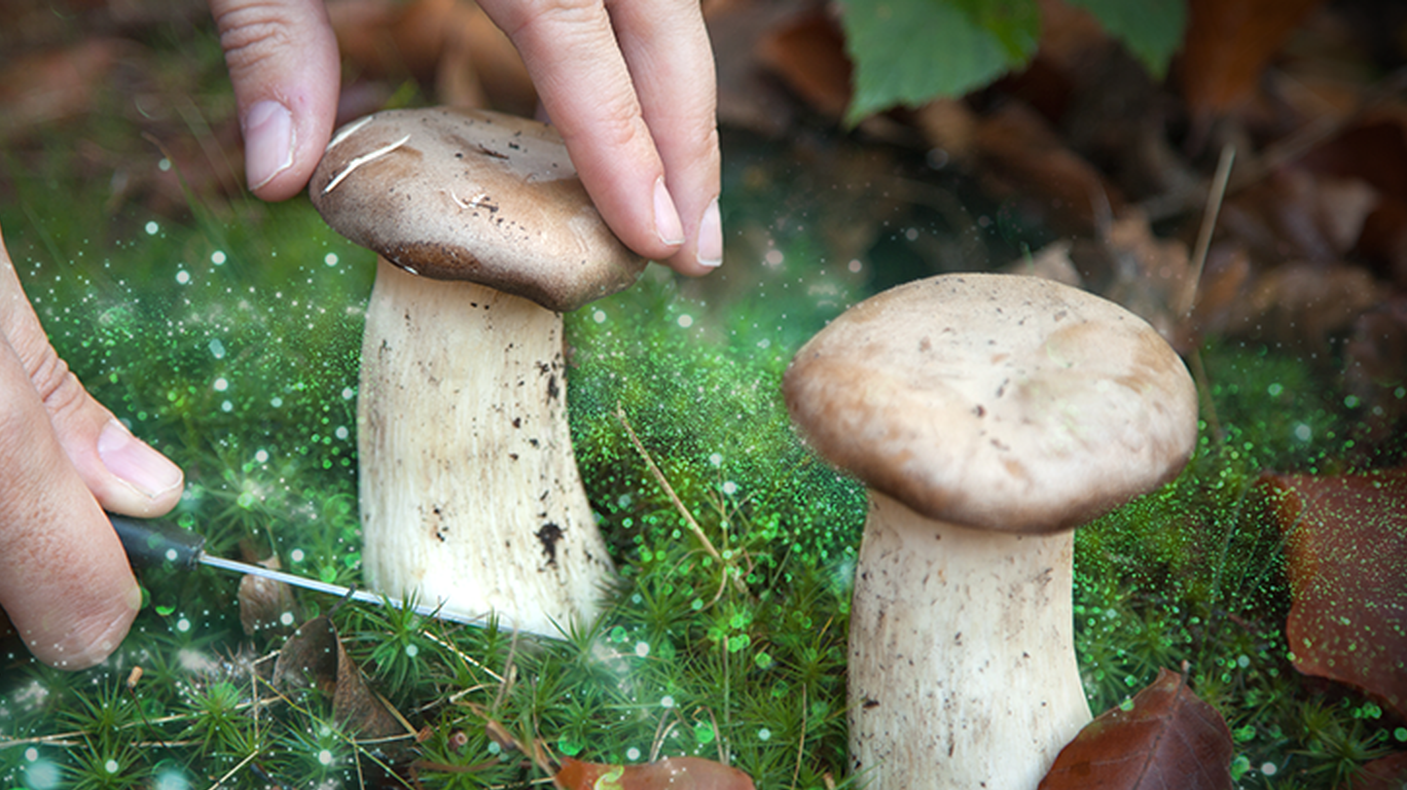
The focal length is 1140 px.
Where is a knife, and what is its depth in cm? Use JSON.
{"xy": [195, 555], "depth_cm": 23.9}
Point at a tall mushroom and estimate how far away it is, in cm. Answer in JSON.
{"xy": [473, 359], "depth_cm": 24.7}
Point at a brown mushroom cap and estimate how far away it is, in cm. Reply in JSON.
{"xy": [995, 399], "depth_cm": 18.2}
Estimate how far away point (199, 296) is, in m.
0.300
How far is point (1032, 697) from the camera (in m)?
0.212
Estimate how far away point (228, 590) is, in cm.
25.2
